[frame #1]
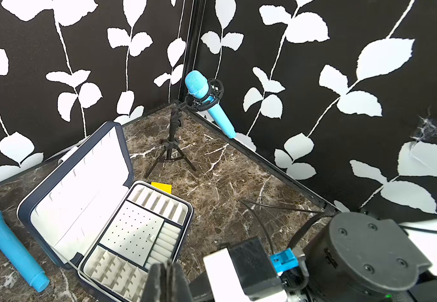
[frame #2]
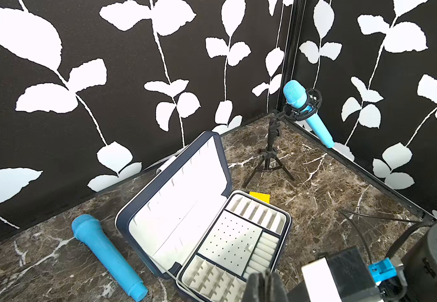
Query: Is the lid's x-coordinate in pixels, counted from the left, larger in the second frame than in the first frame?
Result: Yes
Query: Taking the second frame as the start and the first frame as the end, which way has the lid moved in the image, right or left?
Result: Left
